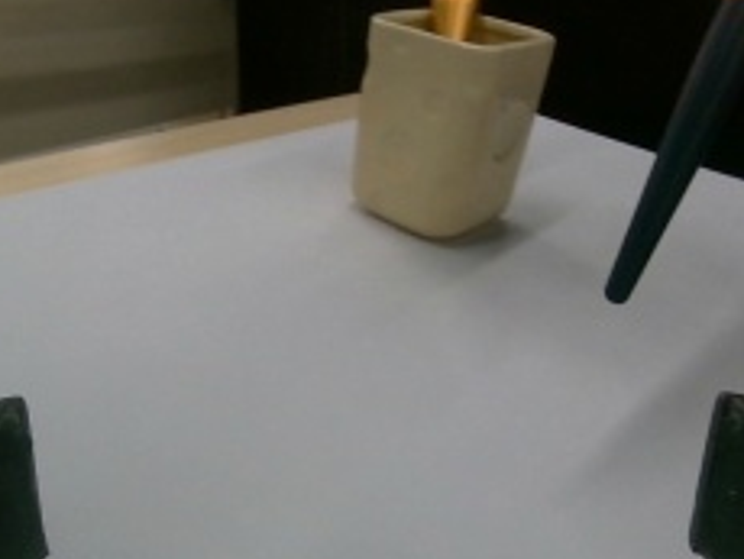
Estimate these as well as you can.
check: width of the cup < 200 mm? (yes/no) Yes
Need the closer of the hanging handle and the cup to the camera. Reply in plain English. Should be the hanging handle.
